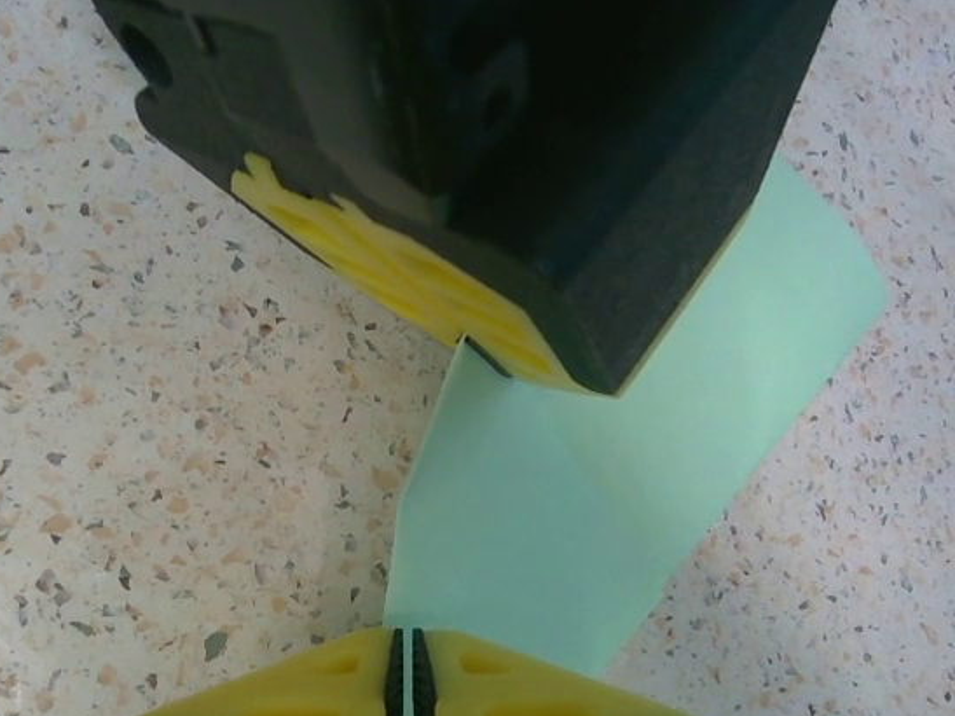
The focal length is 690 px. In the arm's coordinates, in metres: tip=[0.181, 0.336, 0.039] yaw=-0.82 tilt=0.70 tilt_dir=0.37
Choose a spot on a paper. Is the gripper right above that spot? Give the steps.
Paper: at (554, 507)
Spot straight below the gripper: (355, 632)
Gap right in the image ≈ 0.040 m
Gap up in the image ≈ 0.023 m
Image right, in the arm's axes = (cos(yaw), sin(yaw)) = (cos(-0.82), sin(-0.82)) = (0.682, -0.731)
Image up, in the arm's axes = (-sin(yaw), cos(yaw)) = (0.731, 0.682)
Move = gap right × image right + gap up × image up = 0.040 × (0.682, -0.731) + 0.023 × (0.731, 0.682) = (0.044, -0.014) m
Goal = tip + move = (0.181, 0.336) + (0.044, -0.014) = (0.225, 0.322) m
Length of the move = √(0.044² + (-0.014)²) = 0.046 m
Lined up (within 0.02 m)? 0.046 ≥ 0.02, so no
